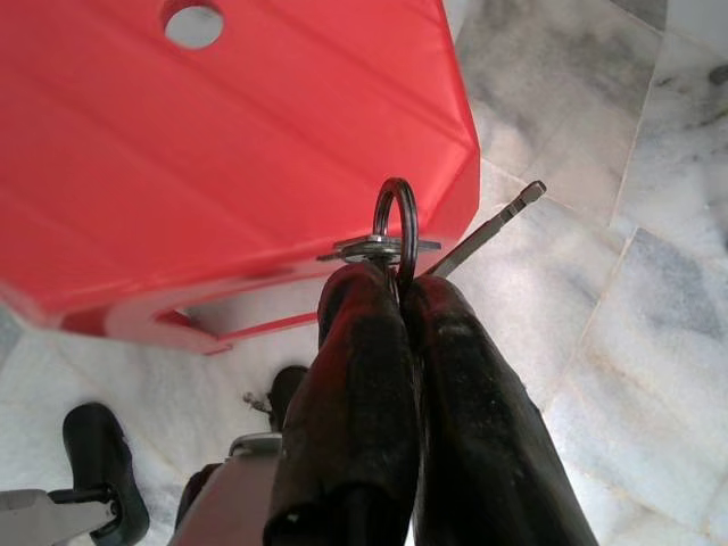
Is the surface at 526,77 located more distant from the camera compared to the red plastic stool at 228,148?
yes
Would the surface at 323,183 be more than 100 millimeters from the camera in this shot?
yes
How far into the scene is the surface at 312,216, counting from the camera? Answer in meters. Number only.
0.238
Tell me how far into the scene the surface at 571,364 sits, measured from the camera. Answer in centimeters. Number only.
66.5
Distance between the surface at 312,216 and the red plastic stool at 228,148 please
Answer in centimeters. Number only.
5.7
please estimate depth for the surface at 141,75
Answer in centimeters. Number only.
24.6
